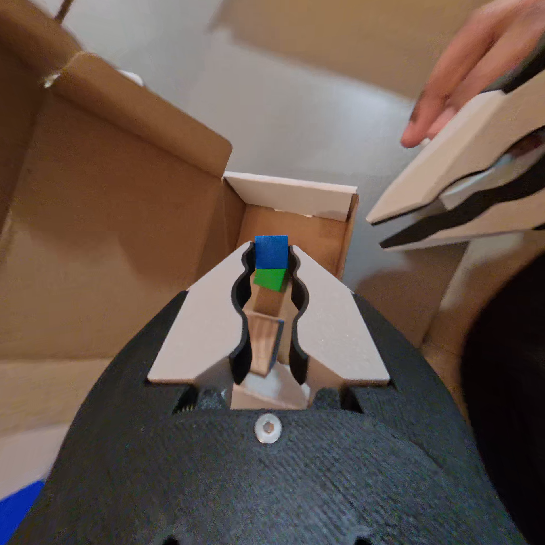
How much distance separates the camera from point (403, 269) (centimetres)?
19 centimetres
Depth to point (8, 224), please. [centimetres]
12 centimetres
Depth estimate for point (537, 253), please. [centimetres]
24 centimetres
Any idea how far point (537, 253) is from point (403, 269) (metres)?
0.17 metres
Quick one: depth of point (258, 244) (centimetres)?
14 centimetres
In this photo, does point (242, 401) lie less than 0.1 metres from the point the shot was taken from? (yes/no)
no
